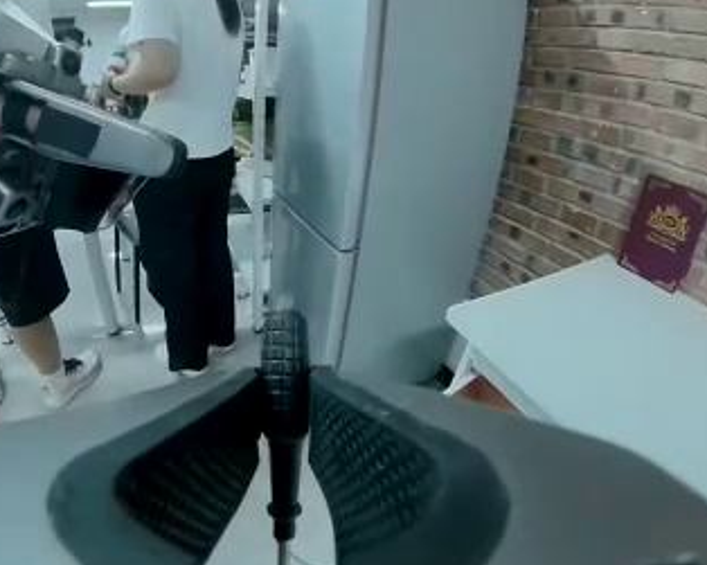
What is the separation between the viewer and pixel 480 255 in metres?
1.164

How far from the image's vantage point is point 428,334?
116.2 centimetres

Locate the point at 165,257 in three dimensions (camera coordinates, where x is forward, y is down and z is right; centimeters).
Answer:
(85.4, -5.3, -51.5)

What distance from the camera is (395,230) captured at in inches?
32.94

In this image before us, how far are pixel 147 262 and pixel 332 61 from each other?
0.732 meters

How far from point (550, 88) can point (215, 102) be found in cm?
91.0

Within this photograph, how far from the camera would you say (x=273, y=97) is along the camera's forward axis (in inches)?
38.07

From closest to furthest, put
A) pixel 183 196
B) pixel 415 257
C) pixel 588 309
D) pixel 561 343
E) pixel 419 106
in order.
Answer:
pixel 561 343
pixel 588 309
pixel 419 106
pixel 183 196
pixel 415 257

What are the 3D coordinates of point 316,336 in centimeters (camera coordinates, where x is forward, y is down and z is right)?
(97.2, 15.3, -10.1)

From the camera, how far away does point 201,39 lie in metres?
0.619

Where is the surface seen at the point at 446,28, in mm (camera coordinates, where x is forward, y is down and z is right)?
(623, -541, 230)

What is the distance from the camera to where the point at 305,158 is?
840 millimetres

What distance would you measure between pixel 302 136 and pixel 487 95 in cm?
49.4

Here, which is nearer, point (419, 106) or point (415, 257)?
point (419, 106)

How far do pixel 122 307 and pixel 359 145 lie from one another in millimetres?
1238

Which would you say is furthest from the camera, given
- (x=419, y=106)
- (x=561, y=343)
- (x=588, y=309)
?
(x=419, y=106)

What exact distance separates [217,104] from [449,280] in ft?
2.758

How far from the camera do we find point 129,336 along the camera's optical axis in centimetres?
116.9

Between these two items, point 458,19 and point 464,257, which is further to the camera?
point 464,257

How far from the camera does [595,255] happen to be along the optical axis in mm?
828

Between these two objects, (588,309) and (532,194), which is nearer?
(588,309)

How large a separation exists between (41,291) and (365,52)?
1017 millimetres

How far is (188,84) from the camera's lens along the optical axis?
660 millimetres
